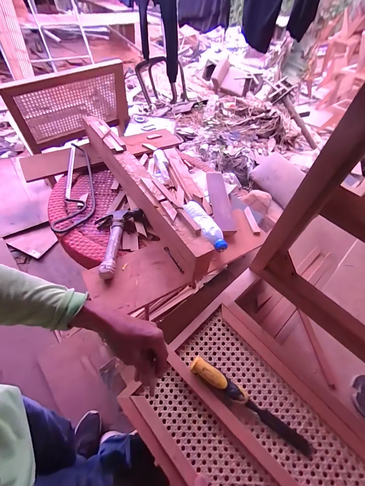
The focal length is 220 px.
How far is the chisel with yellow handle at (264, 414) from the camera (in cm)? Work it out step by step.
Edges: (192, 361), (312, 450)
Actual size ≈ 27.9 cm
Size in the image = sqrt((312 - 192)^2 + (450 - 361)^2) = 149 px
Distance = focal length * actual size / size in the image = 220 * 27.9 / 149 = 41.2 cm
